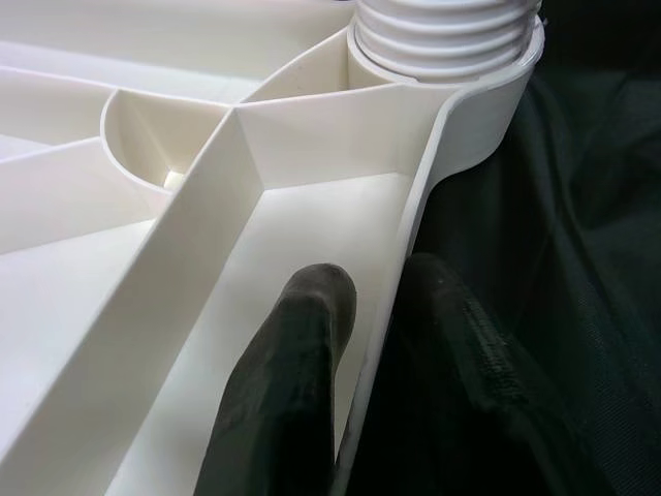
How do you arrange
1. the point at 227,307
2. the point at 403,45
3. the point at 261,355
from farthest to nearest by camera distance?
1. the point at 227,307
2. the point at 403,45
3. the point at 261,355

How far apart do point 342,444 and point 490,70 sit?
0.312 ft

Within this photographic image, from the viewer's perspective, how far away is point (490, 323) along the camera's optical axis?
0.069 m

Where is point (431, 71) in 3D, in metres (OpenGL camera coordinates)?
(0.025, 0.045, -0.106)

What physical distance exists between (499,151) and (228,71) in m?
0.112

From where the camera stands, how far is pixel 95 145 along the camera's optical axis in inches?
4.40

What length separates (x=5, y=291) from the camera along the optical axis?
0.452ft

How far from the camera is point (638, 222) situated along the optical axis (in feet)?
0.363

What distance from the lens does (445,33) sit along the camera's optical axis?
0.098 m

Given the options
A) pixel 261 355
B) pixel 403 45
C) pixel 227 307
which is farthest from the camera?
pixel 227 307

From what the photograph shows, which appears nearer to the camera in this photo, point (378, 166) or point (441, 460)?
point (441, 460)

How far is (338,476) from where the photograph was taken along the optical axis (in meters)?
0.063

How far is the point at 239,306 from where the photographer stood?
5.12 inches

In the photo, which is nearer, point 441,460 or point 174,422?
point 441,460

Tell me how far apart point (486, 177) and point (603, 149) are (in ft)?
0.122

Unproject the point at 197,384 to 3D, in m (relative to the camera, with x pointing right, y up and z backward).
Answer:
(-0.039, -0.039, -0.118)

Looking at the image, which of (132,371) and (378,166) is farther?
(378,166)

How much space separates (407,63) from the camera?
10.7 cm

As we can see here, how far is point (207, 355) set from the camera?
0.123 m

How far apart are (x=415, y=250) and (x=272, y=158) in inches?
2.16

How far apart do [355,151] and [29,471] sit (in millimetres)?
113

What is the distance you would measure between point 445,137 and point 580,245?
1.81 inches

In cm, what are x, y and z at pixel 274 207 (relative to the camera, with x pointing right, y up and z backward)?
(-2.0, 1.4, -14.4)
